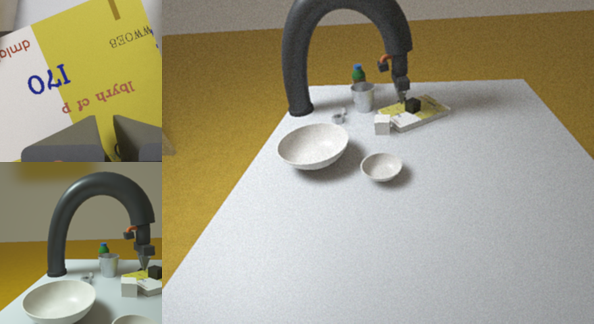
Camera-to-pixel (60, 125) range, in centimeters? roughly 15cm
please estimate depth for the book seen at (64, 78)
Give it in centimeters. roughly 14cm
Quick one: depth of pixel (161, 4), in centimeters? roughly 15cm
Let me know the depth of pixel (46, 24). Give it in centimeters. roughly 13cm
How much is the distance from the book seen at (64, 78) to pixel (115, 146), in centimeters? roughly 6cm
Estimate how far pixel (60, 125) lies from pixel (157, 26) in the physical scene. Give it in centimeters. roughly 9cm
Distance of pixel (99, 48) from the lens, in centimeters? roughly 14cm
